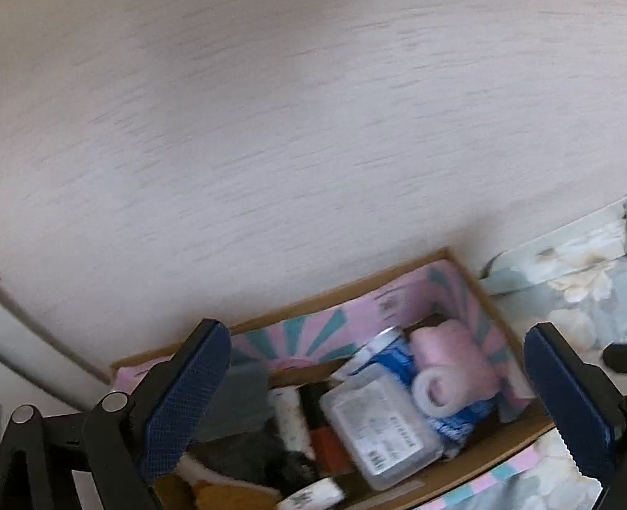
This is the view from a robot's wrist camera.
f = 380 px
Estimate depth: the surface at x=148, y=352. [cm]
Close to 34.2 cm.

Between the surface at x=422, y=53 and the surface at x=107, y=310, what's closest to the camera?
Going with the surface at x=422, y=53.

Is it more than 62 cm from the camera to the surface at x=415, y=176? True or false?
false

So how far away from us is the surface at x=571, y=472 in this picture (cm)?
Around 24.7 cm.

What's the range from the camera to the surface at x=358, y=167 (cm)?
The depth is 25.0 cm.

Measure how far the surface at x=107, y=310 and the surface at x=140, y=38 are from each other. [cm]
Looks like 22.9 cm.

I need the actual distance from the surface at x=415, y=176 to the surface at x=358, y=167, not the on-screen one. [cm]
That's roughly 4.5 cm.

